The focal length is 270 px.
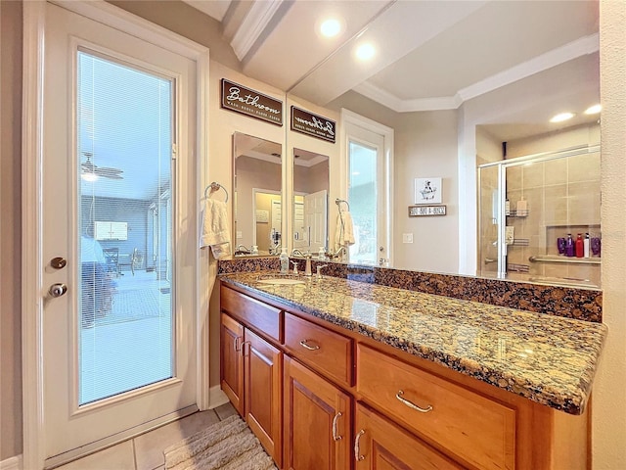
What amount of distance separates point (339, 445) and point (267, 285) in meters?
0.78

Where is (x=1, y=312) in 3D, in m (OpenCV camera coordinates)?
(-1.38, 0.35, 1.19)

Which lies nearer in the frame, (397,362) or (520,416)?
(520,416)

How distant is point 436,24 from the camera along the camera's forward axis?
1.26m

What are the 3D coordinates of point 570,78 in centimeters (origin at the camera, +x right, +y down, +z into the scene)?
(84, -51, 88)

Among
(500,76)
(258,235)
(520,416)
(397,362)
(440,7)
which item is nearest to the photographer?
(520,416)

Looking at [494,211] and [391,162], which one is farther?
[391,162]

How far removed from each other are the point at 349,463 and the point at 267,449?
0.59 meters

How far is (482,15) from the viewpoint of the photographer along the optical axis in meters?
1.11

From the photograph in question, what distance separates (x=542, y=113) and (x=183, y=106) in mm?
1828

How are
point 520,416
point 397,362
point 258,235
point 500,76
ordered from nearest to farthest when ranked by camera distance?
point 520,416 → point 397,362 → point 500,76 → point 258,235

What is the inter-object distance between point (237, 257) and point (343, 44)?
1488mm

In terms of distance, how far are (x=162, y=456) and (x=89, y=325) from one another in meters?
0.78

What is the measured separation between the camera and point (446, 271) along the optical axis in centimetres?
117

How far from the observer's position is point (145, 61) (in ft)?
5.16

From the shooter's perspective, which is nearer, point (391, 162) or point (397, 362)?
point (397, 362)

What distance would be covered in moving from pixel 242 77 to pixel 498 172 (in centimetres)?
173

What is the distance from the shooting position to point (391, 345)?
27.4 inches

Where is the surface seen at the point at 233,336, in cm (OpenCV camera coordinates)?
(-48, 61, 160)

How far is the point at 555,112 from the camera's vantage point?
2.95ft

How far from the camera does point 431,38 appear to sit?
1283 mm

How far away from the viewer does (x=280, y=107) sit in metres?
2.05

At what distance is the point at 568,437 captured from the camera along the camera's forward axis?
1.89ft
